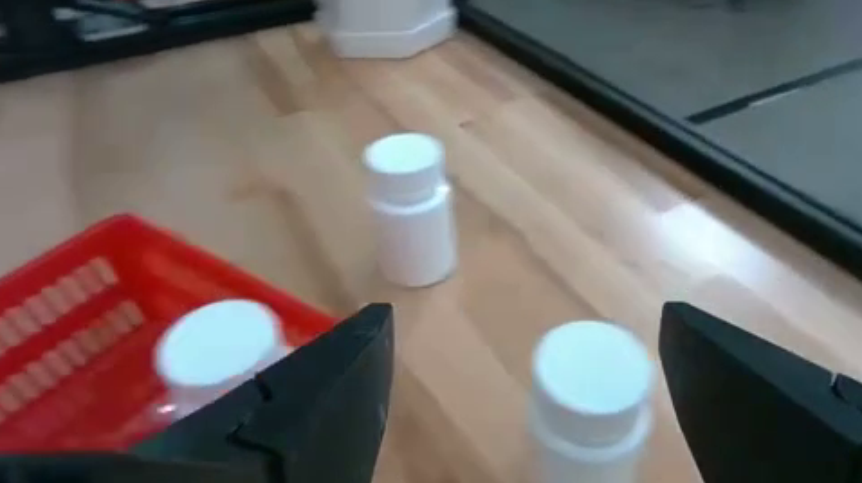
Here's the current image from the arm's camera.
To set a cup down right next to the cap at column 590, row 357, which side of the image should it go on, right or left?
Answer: right
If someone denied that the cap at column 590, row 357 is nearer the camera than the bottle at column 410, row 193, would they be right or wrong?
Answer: wrong
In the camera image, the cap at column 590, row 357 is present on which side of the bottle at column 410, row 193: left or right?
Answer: right
